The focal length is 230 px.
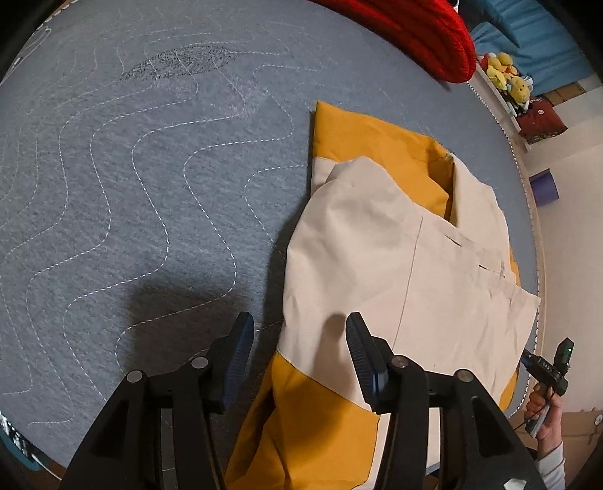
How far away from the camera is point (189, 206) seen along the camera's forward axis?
5.95 inches

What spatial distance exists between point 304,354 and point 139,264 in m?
0.123

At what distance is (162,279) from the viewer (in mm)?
136

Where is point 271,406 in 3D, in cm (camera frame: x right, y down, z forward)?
(-1.7, 9.2, 11.9)

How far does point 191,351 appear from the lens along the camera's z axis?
135 mm

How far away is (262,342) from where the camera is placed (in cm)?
15.7

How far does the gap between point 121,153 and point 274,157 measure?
133 millimetres

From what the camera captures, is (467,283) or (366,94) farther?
(366,94)

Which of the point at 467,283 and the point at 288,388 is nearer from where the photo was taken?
the point at 288,388

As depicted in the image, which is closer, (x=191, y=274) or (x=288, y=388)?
(x=288, y=388)

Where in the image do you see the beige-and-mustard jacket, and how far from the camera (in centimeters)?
[396, 264], 15.9 centimeters

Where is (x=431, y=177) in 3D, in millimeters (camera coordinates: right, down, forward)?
(175, -103, 260)

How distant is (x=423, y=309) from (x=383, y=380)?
0.412ft

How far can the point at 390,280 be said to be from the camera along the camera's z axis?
15.5 cm

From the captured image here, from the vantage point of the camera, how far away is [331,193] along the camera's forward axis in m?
0.143

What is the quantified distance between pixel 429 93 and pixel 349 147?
460 mm

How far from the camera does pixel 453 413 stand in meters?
0.051

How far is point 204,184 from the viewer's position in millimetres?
158

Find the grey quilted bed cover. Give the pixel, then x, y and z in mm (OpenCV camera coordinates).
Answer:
(132, 189), at (-124, -49, 134)
